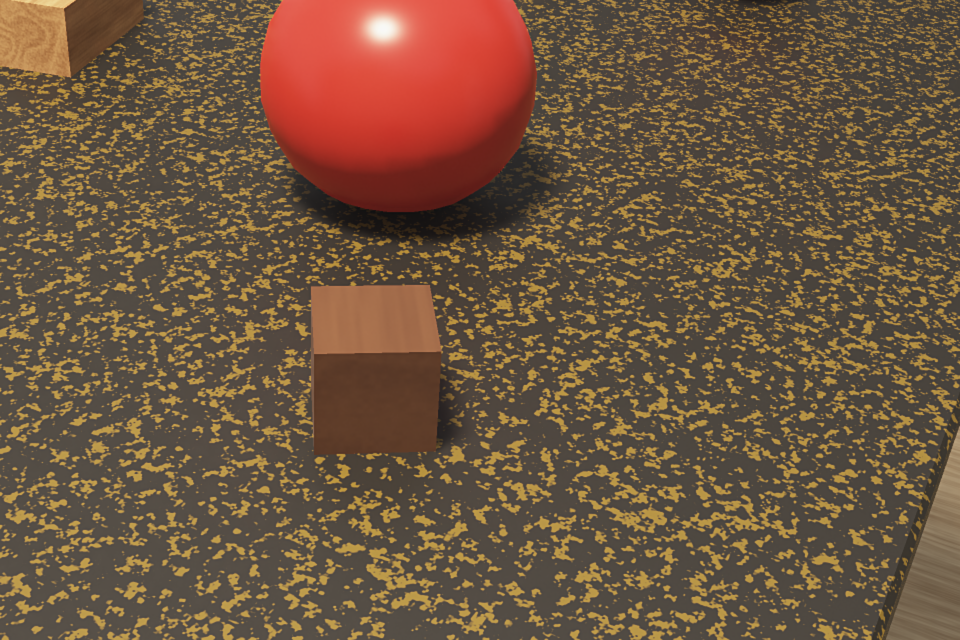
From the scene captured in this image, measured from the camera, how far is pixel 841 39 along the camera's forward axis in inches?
23.45

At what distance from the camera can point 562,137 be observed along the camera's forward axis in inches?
19.70

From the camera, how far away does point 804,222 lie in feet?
1.51

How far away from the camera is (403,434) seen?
345mm

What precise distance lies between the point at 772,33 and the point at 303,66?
0.26 metres

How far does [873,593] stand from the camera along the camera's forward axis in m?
0.32

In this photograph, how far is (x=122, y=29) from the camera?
1.806ft

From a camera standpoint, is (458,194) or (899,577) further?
(458,194)

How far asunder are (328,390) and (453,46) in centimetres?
11.7

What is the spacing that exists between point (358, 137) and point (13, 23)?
0.18m

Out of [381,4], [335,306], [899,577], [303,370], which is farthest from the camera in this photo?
[381,4]

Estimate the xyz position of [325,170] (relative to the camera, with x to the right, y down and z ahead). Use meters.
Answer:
(-0.045, -0.043, 0.417)

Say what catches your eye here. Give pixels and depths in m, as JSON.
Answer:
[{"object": "block", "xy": [374, 369], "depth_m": 0.333}]

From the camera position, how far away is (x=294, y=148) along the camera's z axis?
42.0 cm

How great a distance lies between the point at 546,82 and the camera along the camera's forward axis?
1.770ft

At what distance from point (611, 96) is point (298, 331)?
0.636 ft

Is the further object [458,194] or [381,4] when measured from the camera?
[458,194]

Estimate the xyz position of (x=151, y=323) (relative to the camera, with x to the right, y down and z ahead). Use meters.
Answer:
(-0.089, 0.001, 0.388)
